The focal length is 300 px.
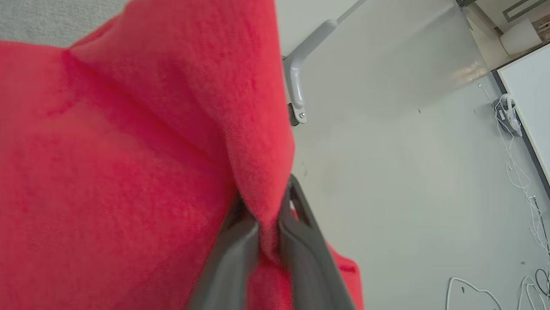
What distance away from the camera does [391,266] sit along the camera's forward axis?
100.9 centimetres

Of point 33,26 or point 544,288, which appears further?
point 544,288

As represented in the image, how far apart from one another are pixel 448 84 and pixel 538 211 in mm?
1262

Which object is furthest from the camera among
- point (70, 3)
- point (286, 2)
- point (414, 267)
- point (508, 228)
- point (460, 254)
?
point (508, 228)

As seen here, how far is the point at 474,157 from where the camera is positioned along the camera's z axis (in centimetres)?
186.3

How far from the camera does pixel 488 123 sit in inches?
91.68

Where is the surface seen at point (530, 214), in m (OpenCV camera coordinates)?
(1.806, 0.423, 2.167)

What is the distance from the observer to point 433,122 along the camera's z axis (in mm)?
1659

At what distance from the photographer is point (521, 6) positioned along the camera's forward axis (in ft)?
11.556

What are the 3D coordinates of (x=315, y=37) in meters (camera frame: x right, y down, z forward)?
(0.103, -0.300, 0.781)

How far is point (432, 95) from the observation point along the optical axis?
179.3 centimetres

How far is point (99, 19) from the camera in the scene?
0.202 m

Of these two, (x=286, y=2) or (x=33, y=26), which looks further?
(x=286, y=2)

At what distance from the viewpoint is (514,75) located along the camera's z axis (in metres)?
2.874

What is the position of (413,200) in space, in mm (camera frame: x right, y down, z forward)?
(556, 185, 1237)

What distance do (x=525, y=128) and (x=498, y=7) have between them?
169.9 centimetres

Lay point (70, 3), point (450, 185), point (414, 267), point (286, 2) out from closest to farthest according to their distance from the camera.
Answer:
point (70, 3)
point (286, 2)
point (414, 267)
point (450, 185)

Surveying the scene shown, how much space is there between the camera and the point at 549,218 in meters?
2.438

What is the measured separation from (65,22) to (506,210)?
2348 mm

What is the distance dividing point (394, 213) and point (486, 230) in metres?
0.845

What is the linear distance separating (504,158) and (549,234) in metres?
0.693

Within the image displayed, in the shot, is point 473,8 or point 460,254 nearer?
point 460,254

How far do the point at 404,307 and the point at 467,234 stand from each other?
68.7 centimetres
